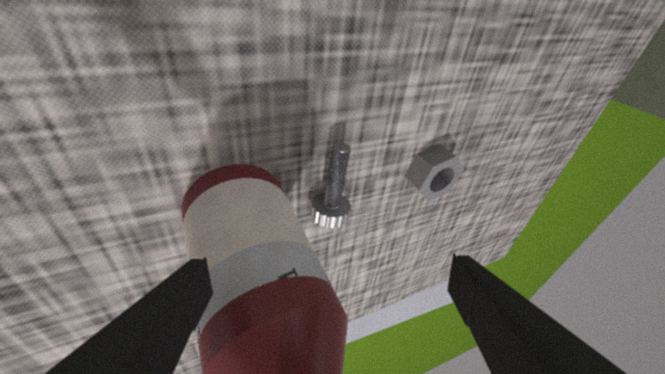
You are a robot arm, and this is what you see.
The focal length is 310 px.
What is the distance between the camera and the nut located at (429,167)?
Approximately 23.4 cm.
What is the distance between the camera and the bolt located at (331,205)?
Approximately 21.0 cm.
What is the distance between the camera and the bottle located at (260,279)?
Approximately 12.1 cm.
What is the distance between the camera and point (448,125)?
Approximately 24.2 cm.
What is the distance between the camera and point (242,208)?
Approximately 15.2 cm.
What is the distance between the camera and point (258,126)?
Approximately 17.3 cm.
